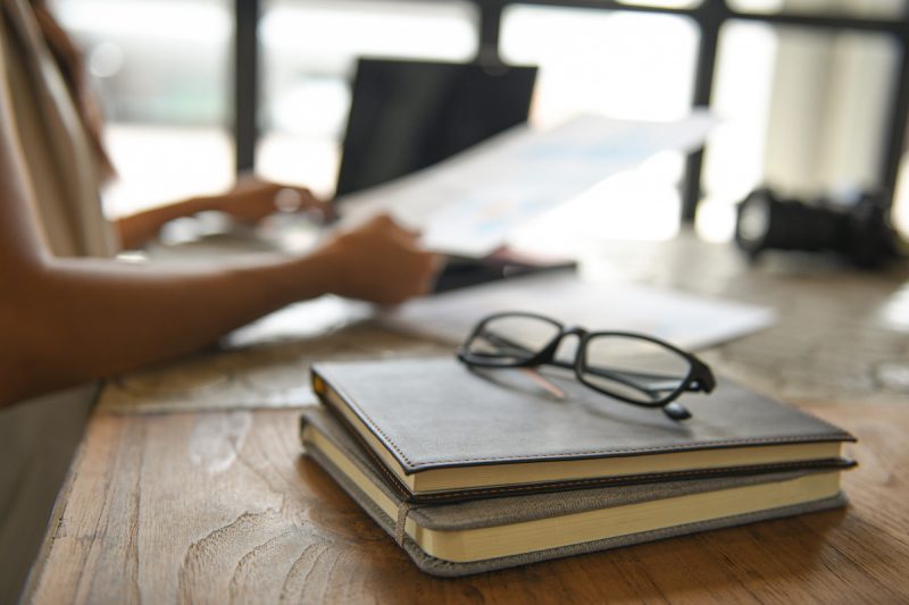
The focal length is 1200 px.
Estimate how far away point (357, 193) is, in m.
1.066
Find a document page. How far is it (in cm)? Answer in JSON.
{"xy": [585, 311], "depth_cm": 84.7}
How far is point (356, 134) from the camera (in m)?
1.064
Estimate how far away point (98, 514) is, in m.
0.477
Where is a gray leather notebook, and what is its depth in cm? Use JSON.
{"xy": [556, 511], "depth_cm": 45.2}
